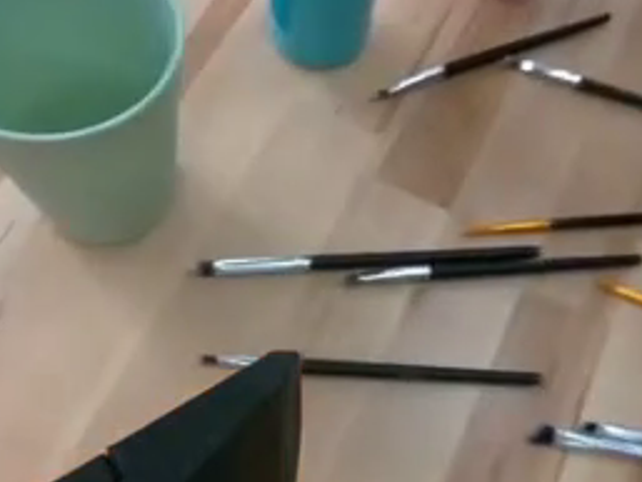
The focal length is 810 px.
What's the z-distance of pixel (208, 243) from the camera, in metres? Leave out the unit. 0.359
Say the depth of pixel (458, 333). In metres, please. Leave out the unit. 0.347
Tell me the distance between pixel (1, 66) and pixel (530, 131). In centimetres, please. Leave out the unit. 23.3
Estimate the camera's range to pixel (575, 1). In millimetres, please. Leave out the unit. 430
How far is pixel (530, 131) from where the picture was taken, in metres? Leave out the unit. 0.393
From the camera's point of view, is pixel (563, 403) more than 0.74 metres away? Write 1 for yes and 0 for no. 0
